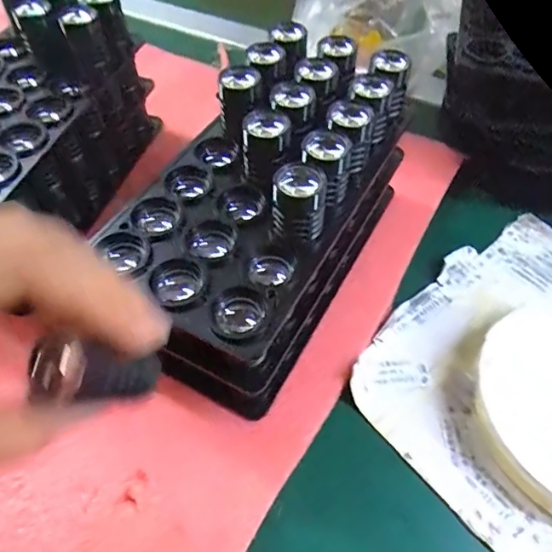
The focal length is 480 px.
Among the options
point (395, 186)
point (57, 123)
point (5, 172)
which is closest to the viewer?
point (5, 172)

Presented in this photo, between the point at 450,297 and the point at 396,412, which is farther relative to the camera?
the point at 450,297

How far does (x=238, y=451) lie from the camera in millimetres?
241

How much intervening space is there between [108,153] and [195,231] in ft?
0.465

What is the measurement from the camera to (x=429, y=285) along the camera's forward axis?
1.016ft

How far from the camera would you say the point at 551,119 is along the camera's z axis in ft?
1.039

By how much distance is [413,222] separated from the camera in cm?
34.4

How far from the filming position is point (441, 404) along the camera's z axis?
0.266 meters

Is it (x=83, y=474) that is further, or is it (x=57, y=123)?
(x=57, y=123)

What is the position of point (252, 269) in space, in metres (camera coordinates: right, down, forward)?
(-0.011, -0.003, 0.221)

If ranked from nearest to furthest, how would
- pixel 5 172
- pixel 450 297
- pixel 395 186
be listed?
pixel 5 172 → pixel 450 297 → pixel 395 186

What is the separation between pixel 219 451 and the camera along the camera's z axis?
239mm

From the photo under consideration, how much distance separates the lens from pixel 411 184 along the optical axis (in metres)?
0.377

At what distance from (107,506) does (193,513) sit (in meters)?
0.040

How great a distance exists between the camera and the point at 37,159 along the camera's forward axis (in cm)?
26.5

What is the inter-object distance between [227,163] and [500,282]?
0.190 meters

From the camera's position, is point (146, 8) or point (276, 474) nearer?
point (276, 474)

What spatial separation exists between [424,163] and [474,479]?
26.6cm

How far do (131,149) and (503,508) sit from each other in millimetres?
323

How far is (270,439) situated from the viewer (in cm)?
24.7

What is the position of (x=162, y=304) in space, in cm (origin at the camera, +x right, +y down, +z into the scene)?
(-4.8, 1.2, 20.5)

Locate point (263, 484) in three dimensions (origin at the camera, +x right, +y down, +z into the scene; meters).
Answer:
(-0.006, 0.101, 0.234)
